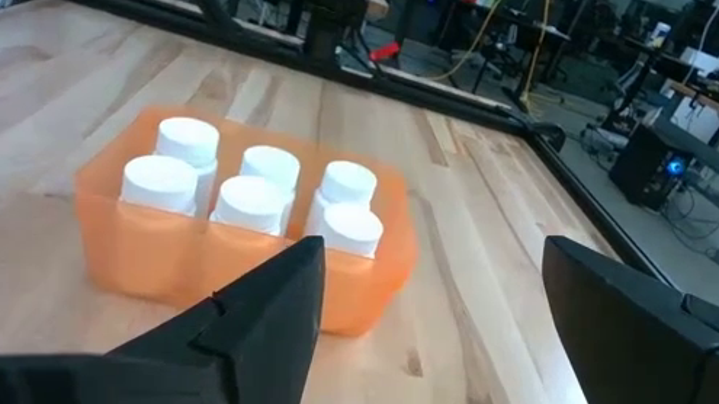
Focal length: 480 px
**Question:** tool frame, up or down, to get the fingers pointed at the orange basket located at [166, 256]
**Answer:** down

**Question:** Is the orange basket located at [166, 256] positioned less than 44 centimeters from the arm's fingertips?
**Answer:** yes

